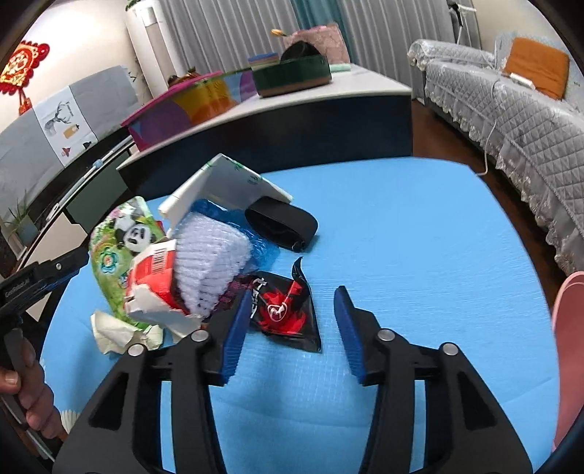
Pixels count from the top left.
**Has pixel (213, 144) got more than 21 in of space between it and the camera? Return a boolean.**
False

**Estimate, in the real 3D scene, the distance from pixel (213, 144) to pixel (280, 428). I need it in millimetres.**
363 mm

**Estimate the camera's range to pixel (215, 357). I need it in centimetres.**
7.0 cm

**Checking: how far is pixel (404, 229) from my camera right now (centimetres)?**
19.1 cm

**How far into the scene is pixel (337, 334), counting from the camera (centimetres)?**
14.3 cm

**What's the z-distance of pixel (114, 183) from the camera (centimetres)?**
104.5 cm

